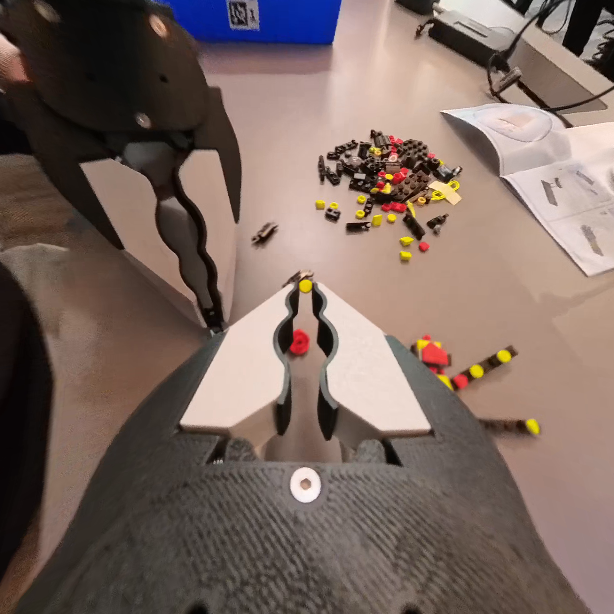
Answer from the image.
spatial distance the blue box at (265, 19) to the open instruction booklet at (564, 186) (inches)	17.2
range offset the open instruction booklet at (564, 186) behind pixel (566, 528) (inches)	5.0
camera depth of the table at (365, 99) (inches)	13.2
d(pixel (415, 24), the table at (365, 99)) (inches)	10.7
